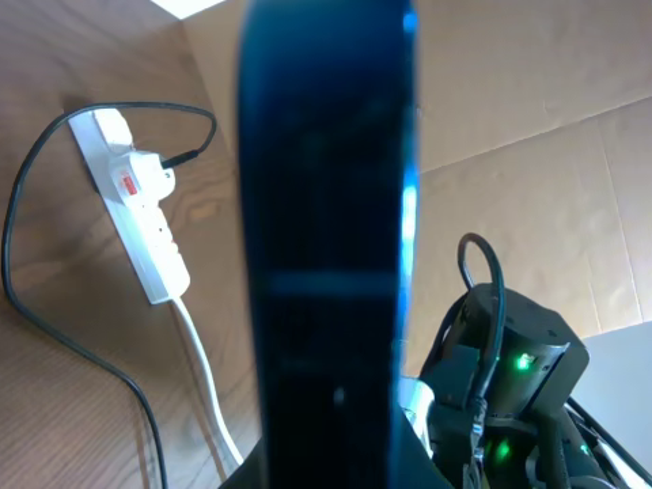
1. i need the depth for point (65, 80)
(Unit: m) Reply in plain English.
Point (65, 80) has a depth from the camera of 0.448 m.
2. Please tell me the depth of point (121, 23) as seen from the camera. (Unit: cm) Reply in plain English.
The z-distance from the camera to point (121, 23) is 60.2 cm.
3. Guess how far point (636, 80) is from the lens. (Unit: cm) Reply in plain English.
From the viewpoint of this photo, point (636, 80) is 74.1 cm away.
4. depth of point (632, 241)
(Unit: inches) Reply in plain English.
Seen from the camera, point (632, 241) lies at a depth of 31.6 in.
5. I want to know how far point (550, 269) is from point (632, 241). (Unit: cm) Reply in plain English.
Straight-line distance, point (550, 269) to point (632, 241): 15.6 cm.
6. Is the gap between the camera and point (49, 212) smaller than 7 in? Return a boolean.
False
